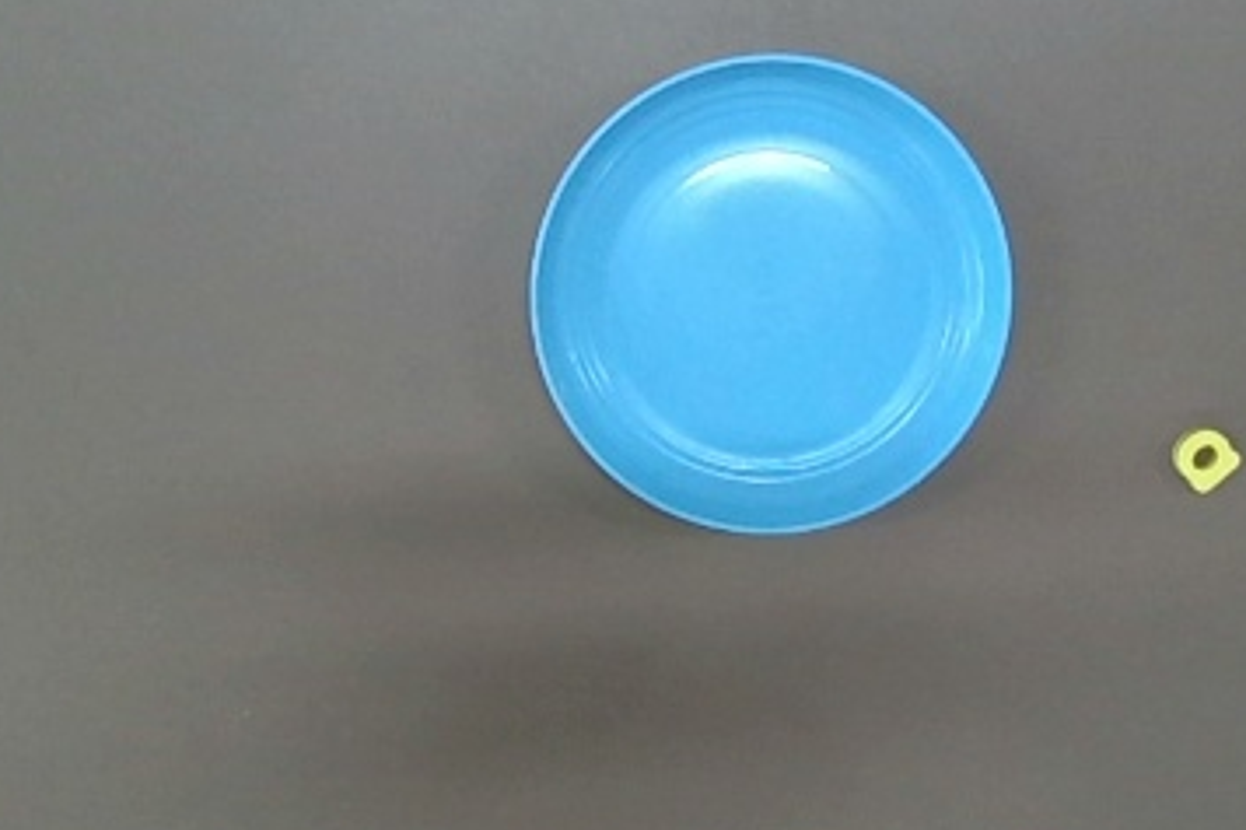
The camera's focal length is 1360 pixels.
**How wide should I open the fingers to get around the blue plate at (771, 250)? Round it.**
20 cm

